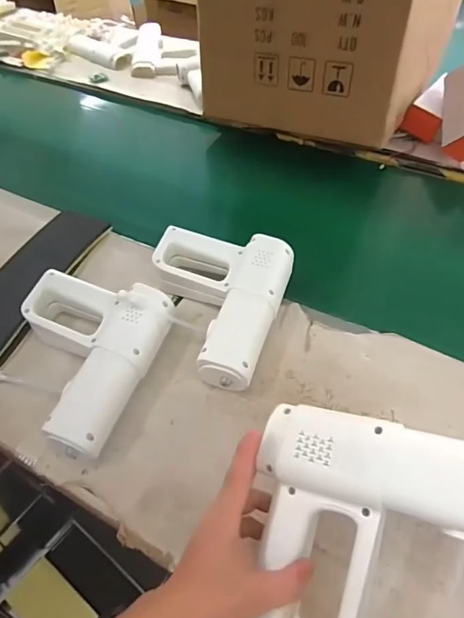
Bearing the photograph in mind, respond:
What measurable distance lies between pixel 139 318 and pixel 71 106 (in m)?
1.461

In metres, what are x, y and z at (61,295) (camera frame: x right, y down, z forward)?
(-0.233, -0.018, 0.603)

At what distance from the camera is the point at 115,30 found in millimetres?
1315

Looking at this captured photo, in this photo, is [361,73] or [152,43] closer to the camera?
[361,73]

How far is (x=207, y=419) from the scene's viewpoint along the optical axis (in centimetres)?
51.1

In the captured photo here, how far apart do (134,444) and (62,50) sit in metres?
1.225

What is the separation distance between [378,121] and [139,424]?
2.057 ft

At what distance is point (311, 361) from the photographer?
558 millimetres

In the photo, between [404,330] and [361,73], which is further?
[404,330]

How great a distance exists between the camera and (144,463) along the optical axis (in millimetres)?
485

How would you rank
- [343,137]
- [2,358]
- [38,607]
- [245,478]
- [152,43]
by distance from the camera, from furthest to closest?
[152,43], [38,607], [343,137], [2,358], [245,478]

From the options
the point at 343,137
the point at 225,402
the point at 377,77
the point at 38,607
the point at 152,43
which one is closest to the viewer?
the point at 225,402

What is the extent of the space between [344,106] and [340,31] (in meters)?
0.114

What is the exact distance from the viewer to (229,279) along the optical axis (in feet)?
1.926

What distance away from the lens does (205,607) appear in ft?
1.125

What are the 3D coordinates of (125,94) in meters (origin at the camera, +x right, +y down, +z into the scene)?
(-0.269, -0.541, 1.107)

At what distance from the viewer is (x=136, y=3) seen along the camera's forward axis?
7.540ft

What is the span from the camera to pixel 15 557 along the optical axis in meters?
1.011

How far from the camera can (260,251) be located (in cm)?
59.1

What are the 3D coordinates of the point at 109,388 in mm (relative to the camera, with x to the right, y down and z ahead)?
(-135, 88, 490)

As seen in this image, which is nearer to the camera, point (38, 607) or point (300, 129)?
point (300, 129)

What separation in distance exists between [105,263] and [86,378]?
0.778ft

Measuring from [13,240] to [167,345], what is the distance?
39.6 centimetres
